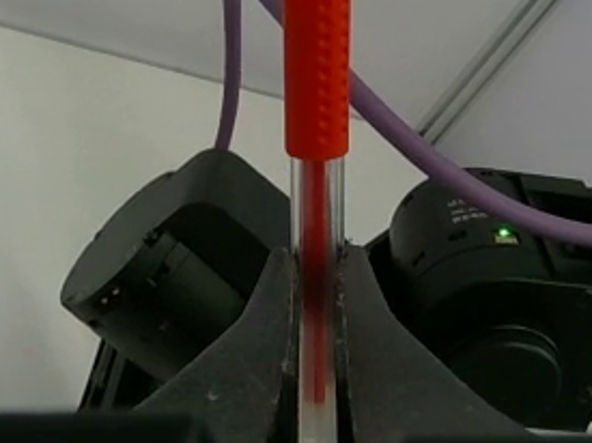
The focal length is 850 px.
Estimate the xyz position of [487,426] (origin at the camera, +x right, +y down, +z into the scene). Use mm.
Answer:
(18, 19, 81)

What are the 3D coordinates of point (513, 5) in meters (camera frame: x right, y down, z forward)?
(0.271, -0.270, 1.027)

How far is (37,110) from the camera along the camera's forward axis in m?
0.653

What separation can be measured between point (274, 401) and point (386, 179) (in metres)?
0.860

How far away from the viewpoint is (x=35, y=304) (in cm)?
51.6

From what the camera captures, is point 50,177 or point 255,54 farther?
point 255,54

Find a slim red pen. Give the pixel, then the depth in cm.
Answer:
(317, 61), 12.8 cm

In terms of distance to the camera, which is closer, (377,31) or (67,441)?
(67,441)

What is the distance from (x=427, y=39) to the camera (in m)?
1.008

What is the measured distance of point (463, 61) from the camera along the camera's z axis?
107.0 cm

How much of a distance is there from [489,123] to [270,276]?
3.247 ft

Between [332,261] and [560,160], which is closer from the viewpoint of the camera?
[332,261]

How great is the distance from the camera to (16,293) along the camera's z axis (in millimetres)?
512

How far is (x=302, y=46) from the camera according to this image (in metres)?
0.128

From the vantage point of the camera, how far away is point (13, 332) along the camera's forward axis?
491 millimetres

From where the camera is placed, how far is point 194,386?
8.9 centimetres

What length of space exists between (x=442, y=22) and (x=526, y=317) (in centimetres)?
80.7
